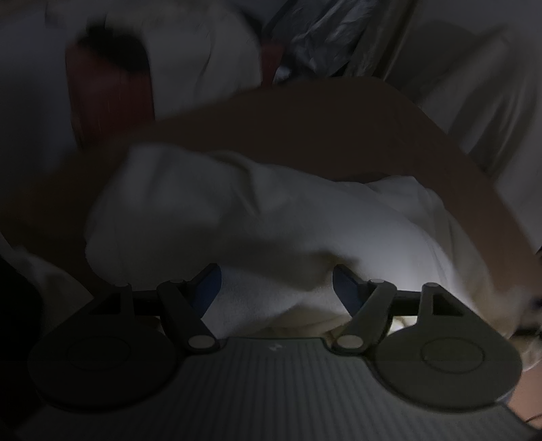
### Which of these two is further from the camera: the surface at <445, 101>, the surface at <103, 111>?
the surface at <445, 101>

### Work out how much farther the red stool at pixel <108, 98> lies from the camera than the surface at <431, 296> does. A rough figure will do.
about 21 centimetres

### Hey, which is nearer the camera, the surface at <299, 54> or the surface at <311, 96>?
the surface at <311, 96>

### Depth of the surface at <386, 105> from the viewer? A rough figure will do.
about 58 centimetres

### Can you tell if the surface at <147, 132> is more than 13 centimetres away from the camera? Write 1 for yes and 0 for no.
1

